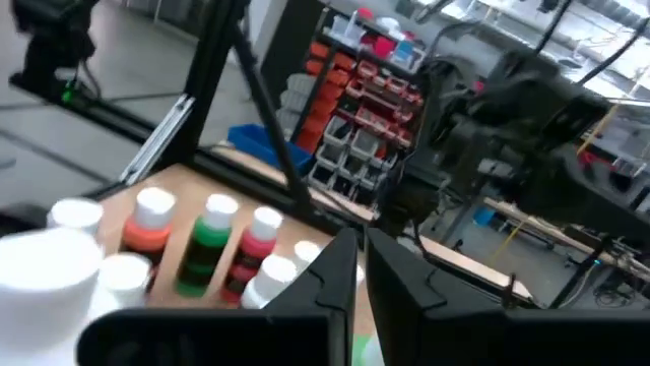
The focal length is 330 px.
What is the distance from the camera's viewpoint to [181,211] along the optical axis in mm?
418

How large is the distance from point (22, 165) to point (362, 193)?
180.8 centimetres

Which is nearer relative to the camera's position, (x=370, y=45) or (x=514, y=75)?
(x=514, y=75)

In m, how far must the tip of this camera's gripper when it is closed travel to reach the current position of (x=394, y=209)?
0.42

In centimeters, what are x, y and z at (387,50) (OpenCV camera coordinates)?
(37.3, -82.2, 199.7)

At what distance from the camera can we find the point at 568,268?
402.6cm

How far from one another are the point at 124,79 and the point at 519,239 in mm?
4959

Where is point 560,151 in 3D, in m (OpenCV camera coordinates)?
(0.187, -0.027, 0.260)

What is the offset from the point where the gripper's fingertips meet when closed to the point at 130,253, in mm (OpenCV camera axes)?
(-161, 34, 142)

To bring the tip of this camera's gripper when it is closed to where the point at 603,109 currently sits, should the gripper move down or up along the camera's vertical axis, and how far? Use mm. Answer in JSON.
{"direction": "up", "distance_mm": 80}

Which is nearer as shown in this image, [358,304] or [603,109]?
[603,109]

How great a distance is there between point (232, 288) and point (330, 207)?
10.97 inches

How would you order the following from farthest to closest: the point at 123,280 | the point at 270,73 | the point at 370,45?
the point at 270,73 → the point at 370,45 → the point at 123,280

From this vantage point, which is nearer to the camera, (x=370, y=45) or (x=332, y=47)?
(x=370, y=45)

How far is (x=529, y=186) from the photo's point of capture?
26.8 centimetres

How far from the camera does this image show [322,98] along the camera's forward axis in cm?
242.1

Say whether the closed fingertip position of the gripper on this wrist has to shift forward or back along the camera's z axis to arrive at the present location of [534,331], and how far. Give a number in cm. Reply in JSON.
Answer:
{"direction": "back", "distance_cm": 7.5}

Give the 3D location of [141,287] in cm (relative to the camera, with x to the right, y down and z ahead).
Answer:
(-10.4, 5.7, 18.3)

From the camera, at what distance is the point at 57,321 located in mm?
96

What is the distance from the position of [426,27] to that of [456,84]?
176.38 inches

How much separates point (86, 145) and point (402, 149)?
1932 mm

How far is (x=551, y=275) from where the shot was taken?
356.1 centimetres

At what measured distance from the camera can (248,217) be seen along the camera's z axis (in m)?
0.47

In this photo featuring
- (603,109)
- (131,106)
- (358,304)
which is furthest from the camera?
(131,106)

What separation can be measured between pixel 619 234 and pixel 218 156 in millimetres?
519

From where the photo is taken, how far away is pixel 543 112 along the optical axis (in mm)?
285

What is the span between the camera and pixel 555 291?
3.16 m
